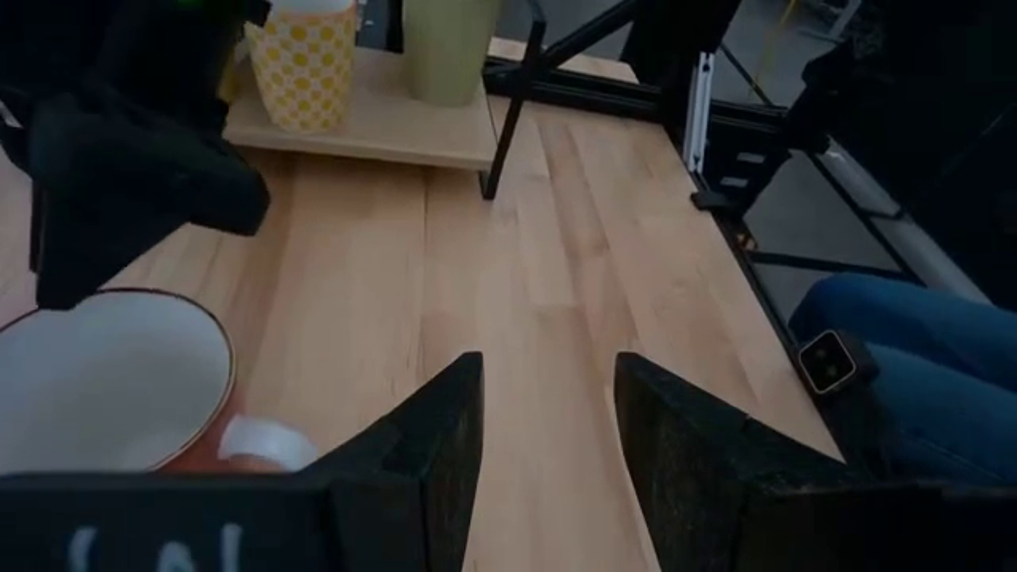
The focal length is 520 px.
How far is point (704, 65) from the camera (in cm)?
66.1
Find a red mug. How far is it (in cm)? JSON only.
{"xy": [118, 366], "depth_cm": 22.4}
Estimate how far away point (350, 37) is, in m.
0.41
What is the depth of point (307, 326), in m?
0.37
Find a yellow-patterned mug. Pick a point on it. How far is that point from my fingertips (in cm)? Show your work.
Where the fingertips would meet: at (559, 381), depth ≈ 11.0 cm
Yellow-patterned mug: at (302, 46), depth ≈ 38.9 cm
Forward = object depth - fingertip depth = 38.9 - 11.0 = 27.9 cm
Right of the fingertips ≈ -16.9 cm
Down from the fingertips ≈ -20.5 cm
Total distance = √(forward² + right² + down²) = √(27.9² + (-16.9)² + (-20.5)²) = 38.5 cm
